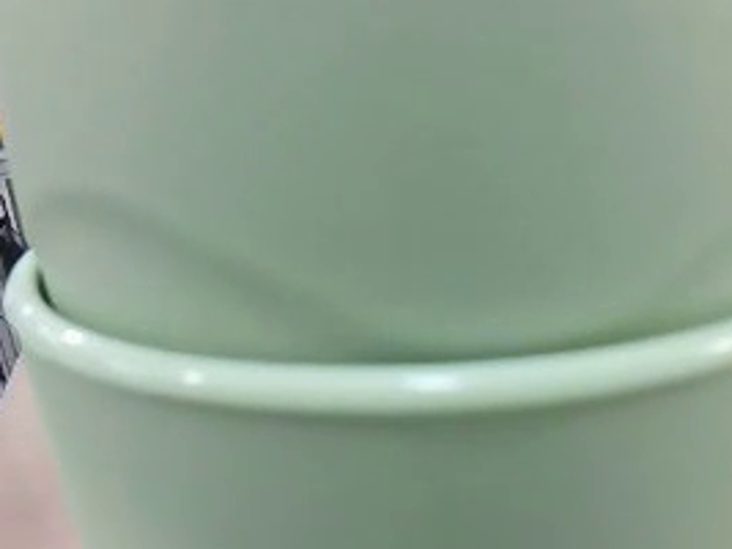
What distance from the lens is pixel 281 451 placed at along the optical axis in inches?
2.57

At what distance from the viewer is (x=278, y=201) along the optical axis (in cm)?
6.2

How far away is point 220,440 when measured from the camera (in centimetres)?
6.7

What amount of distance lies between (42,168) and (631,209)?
0.042m

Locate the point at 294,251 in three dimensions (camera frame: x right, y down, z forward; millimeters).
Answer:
(-5, -2, 63)

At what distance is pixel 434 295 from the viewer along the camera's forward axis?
0.063 m

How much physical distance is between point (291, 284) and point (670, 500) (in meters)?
0.031

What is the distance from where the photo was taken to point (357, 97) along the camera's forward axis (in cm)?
5.9

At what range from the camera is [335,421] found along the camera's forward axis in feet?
0.208

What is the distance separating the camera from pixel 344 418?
0.063 meters

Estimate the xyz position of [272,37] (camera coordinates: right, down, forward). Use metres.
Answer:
(-0.006, -0.014, 0.058)

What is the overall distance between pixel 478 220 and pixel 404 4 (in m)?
0.014

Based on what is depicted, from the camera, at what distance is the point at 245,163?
62 millimetres

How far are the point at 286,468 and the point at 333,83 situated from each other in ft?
0.085

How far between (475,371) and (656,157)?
1.8cm

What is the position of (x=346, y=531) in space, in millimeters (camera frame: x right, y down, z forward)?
(-1, 18, 67)

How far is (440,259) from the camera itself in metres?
0.062
